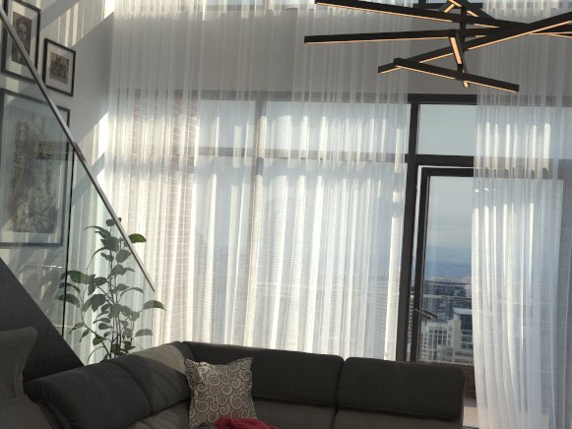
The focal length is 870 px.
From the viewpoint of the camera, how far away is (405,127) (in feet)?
20.4

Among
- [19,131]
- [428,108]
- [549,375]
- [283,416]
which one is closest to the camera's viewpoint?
[19,131]

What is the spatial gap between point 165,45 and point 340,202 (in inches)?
70.4

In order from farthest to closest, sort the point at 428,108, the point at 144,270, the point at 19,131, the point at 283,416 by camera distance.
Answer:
the point at 428,108, the point at 144,270, the point at 283,416, the point at 19,131

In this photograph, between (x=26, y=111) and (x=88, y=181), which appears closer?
(x=26, y=111)

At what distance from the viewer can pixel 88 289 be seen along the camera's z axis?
4273 mm

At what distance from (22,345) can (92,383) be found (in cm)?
45

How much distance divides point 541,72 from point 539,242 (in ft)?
3.77

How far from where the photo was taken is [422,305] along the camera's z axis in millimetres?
6579

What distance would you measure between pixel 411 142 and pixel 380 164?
0.95 ft

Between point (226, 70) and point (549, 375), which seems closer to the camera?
point (549, 375)

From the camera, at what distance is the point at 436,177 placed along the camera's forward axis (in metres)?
6.58

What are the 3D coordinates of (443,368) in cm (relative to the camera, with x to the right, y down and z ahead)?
(83, 81, 459)

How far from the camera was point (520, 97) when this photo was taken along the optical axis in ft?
19.6

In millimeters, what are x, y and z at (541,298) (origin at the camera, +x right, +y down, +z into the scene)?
(1745, 574, 5942)

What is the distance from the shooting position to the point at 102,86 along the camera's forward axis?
6.82m

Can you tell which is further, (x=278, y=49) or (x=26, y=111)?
(x=278, y=49)

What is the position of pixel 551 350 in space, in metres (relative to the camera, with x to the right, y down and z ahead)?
(1.78, 0.91, 5.83)

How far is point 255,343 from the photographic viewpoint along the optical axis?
636 centimetres

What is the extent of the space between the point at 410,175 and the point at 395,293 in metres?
0.89

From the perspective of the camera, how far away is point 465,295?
645 cm

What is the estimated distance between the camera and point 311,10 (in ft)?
21.5

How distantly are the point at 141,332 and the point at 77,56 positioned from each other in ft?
8.05
